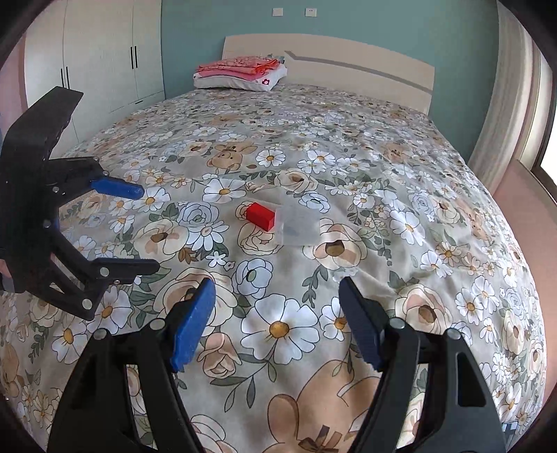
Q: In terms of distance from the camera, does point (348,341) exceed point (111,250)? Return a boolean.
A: false
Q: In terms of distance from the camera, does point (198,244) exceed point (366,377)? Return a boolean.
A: true
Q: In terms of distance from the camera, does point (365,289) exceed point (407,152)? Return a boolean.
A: false
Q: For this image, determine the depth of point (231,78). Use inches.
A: 46.9 inches
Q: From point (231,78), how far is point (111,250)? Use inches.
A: 56.2 inches
